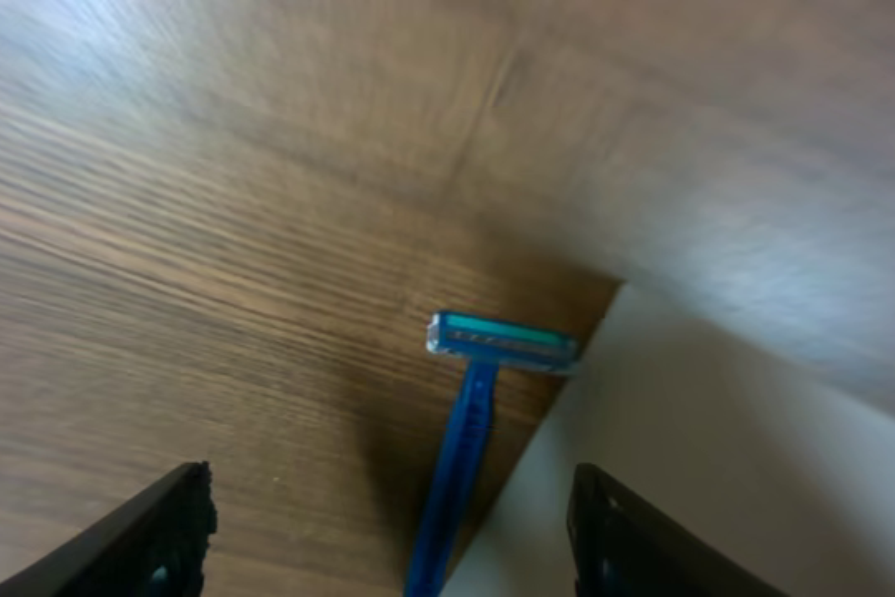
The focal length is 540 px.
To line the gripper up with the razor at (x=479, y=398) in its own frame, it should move 2.8 centimeters to the right and 3.3 centimeters down.
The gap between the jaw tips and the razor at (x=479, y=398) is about 8.3 centimeters.
